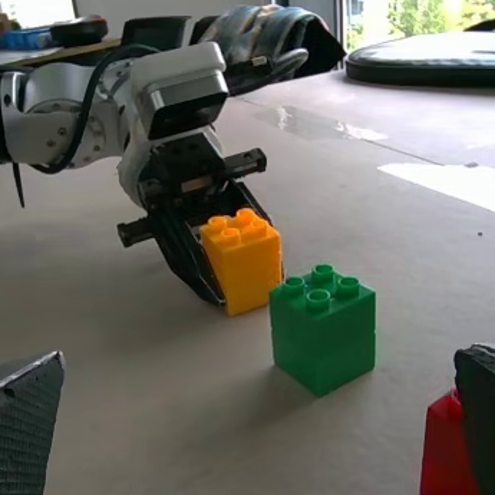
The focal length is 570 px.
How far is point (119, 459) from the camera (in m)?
0.21
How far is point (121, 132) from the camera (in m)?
0.36
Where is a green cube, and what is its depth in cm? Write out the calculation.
Location: (324, 312)
Edges: (273, 330), (375, 330)
Size in the image = 375 - 273 = 102 px
True size ≈ 4.0 cm
Distance from the camera = focal length · true size / size in the image = 570 · 4.0 / 102 = 22.4 cm
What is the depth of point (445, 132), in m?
0.48
